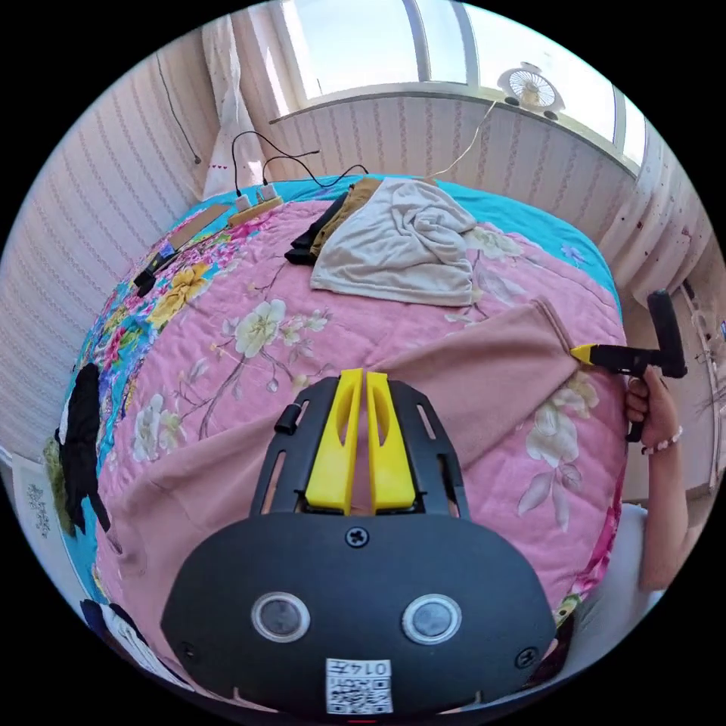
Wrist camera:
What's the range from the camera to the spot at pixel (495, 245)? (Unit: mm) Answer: About 328 mm
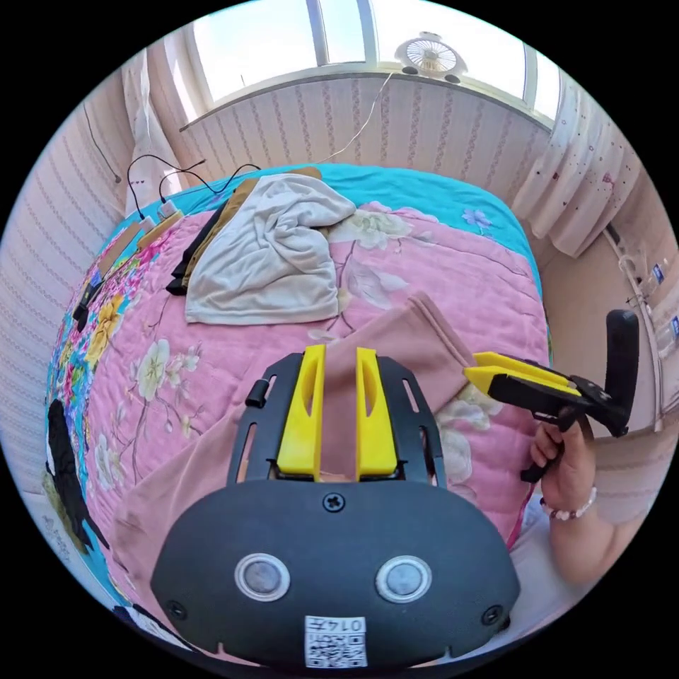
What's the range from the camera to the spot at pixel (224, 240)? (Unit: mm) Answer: About 265 mm
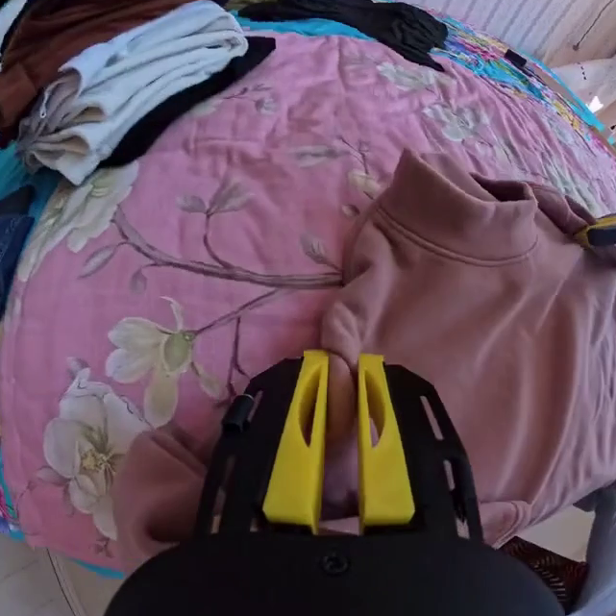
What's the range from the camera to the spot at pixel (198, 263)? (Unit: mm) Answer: About 198 mm
